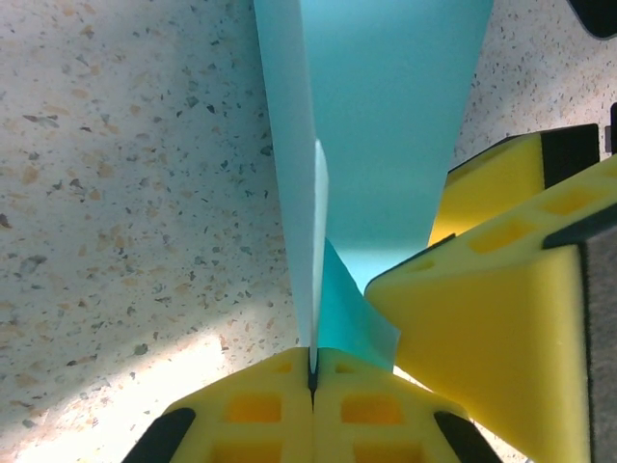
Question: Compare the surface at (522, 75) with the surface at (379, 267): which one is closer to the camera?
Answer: the surface at (379, 267)

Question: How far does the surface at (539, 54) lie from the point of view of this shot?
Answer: ~0.188m

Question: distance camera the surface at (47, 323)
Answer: ~0.096m

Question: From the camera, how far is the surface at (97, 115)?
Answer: ~0.097m

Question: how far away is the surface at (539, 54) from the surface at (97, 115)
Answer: ~0.203m

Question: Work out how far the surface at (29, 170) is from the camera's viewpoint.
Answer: ~0.091m

